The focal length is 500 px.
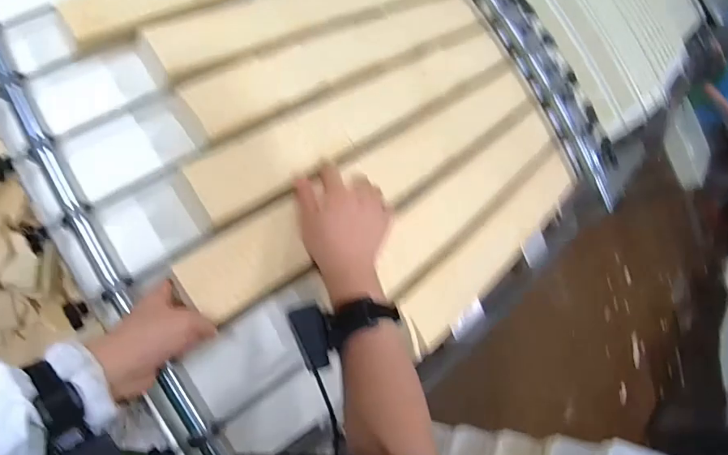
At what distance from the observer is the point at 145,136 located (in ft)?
1.819

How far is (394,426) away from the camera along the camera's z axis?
1.370ft

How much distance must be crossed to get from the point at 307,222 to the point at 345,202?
4.7 cm

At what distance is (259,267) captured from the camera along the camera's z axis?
538 mm

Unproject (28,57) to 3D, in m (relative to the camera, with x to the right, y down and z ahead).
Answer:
(-0.401, -0.227, 0.495)

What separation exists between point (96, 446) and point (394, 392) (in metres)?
0.262

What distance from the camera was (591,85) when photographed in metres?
1.277

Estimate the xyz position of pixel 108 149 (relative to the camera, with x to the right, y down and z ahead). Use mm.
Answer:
(-294, -96, 526)

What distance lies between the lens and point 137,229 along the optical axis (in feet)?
1.717

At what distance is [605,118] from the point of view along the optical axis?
1.259 m

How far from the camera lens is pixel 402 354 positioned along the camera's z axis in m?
0.465

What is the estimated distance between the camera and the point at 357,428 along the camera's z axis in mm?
427

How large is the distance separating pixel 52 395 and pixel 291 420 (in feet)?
1.078

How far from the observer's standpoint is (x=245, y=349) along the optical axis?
0.558 m

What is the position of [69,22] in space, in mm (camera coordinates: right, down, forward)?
(-346, -268, 505)
